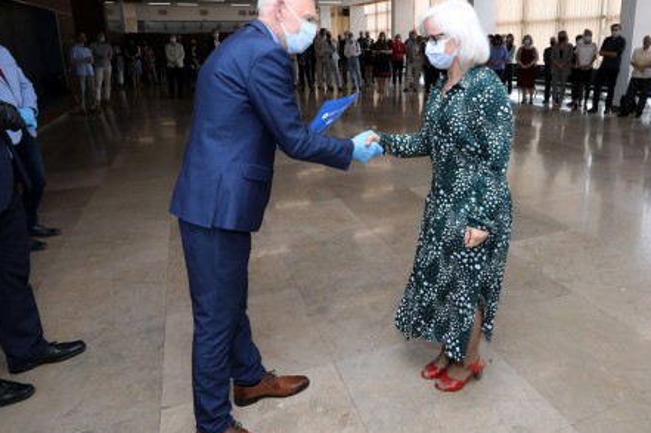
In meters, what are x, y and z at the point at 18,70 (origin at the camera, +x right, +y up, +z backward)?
(-1.99, 0.95, -3.19)

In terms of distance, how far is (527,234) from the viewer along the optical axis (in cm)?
353

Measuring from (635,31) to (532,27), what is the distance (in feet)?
19.3

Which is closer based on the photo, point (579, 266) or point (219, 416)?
point (219, 416)

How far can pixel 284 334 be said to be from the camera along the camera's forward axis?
242 cm

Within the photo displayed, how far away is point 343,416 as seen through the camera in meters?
1.89

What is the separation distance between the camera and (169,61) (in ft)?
42.6

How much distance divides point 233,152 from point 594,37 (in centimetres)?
1446

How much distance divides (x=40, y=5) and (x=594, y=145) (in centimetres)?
924

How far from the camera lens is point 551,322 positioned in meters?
2.45

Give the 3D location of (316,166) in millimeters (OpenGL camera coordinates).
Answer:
(-97, 559, -5511)

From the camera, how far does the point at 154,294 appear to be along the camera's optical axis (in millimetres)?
2816

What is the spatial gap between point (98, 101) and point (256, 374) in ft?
35.7

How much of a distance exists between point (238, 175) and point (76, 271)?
2165 mm

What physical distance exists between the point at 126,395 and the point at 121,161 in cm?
453

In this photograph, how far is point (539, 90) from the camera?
13.0 m

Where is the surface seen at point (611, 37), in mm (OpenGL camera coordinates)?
(5034, 3142, -8642)

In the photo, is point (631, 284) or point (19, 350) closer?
point (19, 350)

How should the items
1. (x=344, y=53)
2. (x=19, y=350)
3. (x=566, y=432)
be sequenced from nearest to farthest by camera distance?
(x=566, y=432) → (x=19, y=350) → (x=344, y=53)

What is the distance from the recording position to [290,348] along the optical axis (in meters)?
2.32

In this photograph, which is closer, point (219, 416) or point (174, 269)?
point (219, 416)

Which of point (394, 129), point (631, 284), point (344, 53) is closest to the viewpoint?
point (631, 284)

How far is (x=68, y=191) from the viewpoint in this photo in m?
4.82
